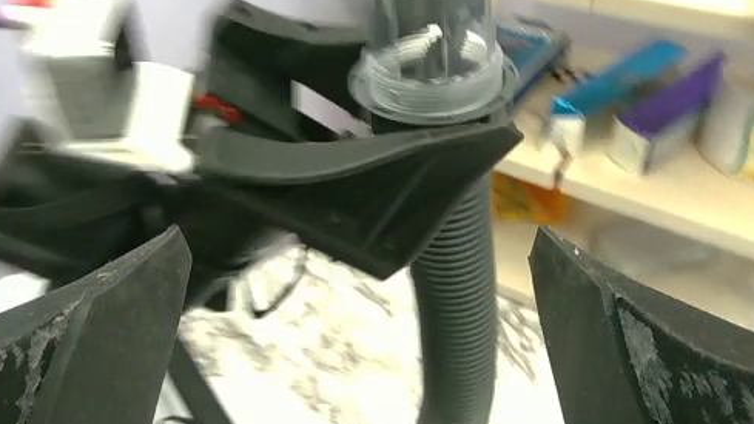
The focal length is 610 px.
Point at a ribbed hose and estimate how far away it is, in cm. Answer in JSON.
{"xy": [455, 267], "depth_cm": 30.2}
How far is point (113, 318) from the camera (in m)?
0.11
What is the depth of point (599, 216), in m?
0.82
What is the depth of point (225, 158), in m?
0.21
